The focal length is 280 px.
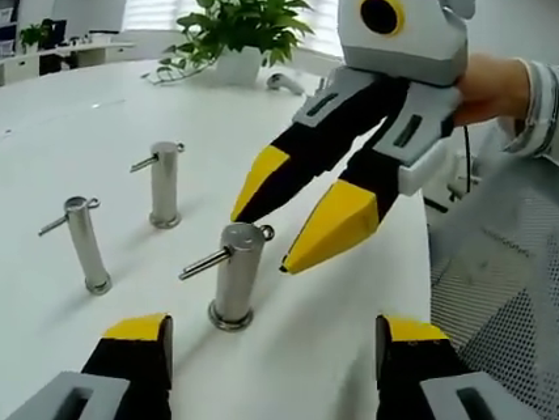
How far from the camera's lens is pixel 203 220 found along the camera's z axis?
0.741ft

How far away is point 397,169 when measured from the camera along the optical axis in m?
0.119

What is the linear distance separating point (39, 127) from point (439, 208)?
2518 mm

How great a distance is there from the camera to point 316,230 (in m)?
0.117

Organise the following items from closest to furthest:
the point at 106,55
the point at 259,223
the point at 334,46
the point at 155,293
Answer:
the point at 155,293
the point at 259,223
the point at 334,46
the point at 106,55

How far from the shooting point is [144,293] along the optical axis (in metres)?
0.152

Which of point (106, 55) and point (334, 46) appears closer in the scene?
point (334, 46)

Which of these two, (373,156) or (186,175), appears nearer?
(373,156)

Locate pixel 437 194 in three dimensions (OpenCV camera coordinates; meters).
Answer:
(1.399, -0.125, 2.165)

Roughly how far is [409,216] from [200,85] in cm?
63.5

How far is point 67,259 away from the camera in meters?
0.150

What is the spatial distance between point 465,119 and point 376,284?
0.480 feet

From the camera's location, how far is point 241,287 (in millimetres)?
134

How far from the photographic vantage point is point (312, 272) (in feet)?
0.671

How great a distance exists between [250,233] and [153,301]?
0.082 meters

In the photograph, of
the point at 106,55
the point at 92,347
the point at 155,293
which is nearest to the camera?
the point at 92,347

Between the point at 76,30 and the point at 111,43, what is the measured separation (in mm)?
2271

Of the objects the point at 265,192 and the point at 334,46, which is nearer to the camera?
the point at 265,192

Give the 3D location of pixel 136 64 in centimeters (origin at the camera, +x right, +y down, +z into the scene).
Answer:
(-58.1, -59.0, 91.0)

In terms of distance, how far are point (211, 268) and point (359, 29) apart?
0.179 m

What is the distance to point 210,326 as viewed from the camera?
0.148 m

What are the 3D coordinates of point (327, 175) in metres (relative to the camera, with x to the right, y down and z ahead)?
(0.064, -0.044, 0.359)

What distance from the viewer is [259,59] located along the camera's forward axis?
756 mm
